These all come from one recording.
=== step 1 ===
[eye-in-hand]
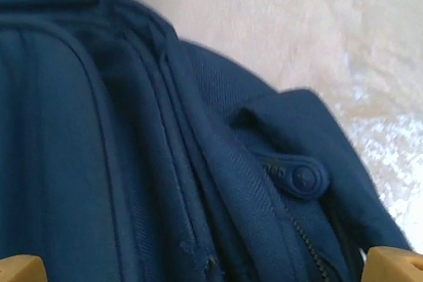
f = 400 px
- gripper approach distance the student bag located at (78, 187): 4.3 cm.
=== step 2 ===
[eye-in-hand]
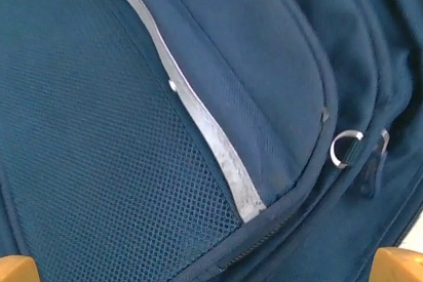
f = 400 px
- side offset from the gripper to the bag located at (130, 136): 2.9 cm to the left.
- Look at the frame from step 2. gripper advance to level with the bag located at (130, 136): 7.9 cm.
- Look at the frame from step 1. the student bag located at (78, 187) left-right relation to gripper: Left.
